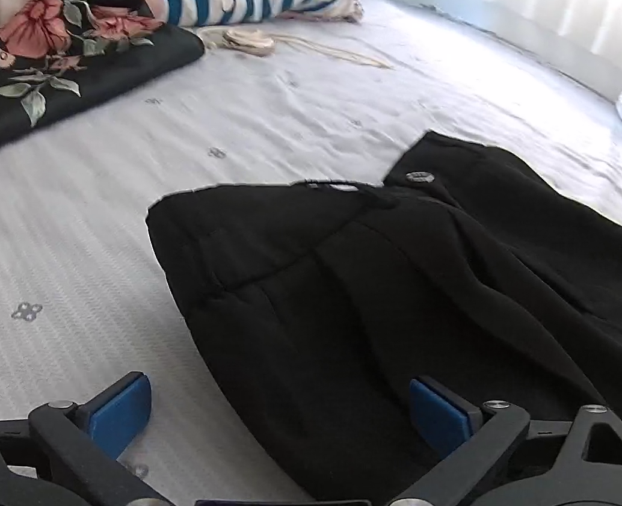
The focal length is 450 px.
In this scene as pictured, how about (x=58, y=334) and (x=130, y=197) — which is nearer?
(x=58, y=334)

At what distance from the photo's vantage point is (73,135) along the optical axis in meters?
0.266

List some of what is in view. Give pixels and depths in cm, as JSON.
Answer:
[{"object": "folded black floral cloth", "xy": [32, 78], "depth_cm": 28.0}, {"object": "black soft-fabric pants", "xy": [344, 301], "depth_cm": 17.3}, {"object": "pale grey patterned bedsheet", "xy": [56, 205], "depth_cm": 21.3}]

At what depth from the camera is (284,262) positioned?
0.172 metres

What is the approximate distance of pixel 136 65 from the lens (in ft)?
1.103

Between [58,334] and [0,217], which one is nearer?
[58,334]

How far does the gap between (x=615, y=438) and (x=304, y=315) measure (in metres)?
0.113

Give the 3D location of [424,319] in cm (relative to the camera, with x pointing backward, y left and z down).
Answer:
(-17.1, -4.5, 2.6)

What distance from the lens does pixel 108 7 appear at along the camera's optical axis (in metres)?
0.386

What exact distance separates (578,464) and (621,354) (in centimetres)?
16.1

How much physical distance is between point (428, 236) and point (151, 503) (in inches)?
6.12

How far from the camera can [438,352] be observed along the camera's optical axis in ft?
0.544

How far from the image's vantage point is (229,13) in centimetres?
56.2

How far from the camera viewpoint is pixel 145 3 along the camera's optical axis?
39.8 centimetres

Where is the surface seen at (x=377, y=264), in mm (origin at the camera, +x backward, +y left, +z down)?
(-179, -27, 4)

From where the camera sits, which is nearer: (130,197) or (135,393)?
(135,393)

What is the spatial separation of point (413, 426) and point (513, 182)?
0.698 feet

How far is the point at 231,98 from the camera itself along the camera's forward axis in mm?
362
